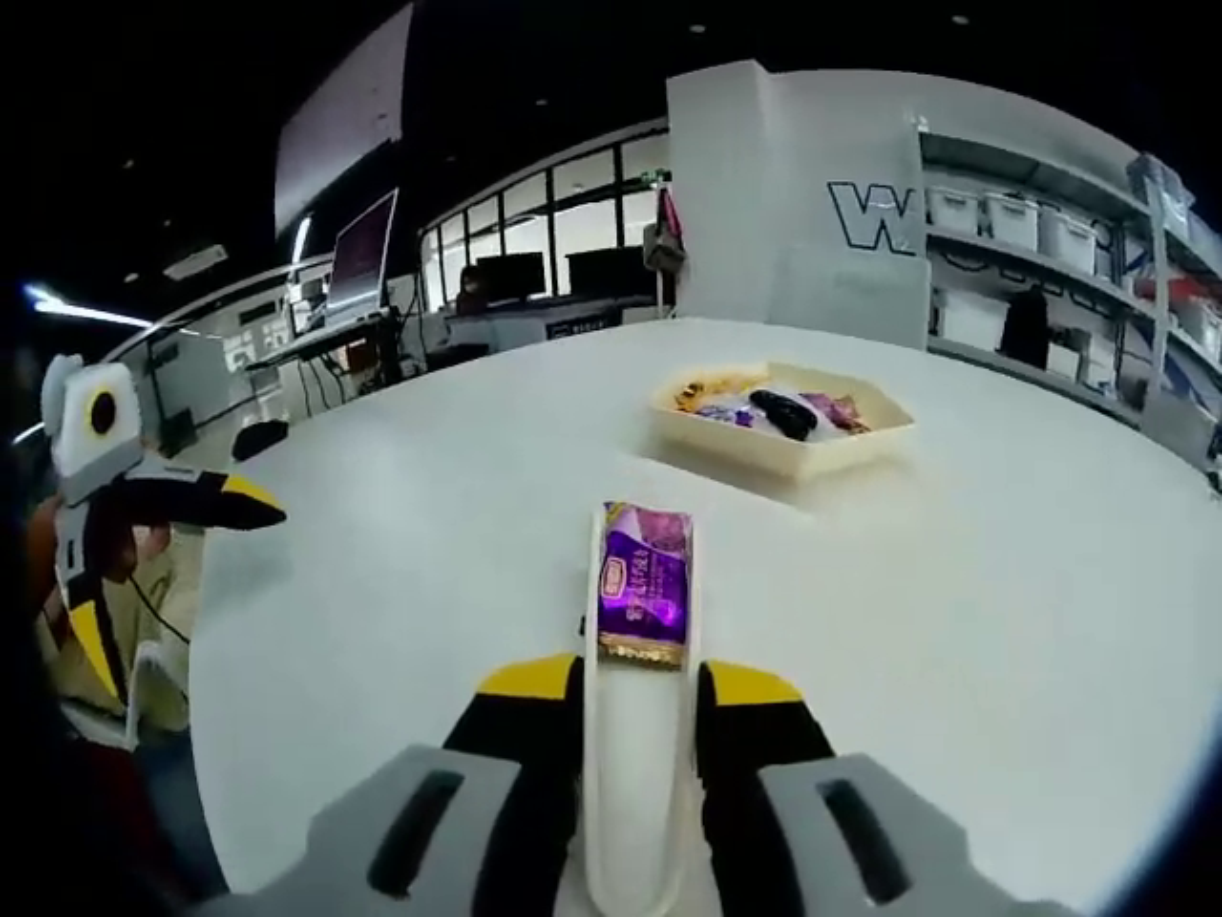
The purple snack packet @ (646, 543) is approximately 31 millimeters in width.
The z-distance from the camera to the beige container @ (795, 459) is 209 millimeters.
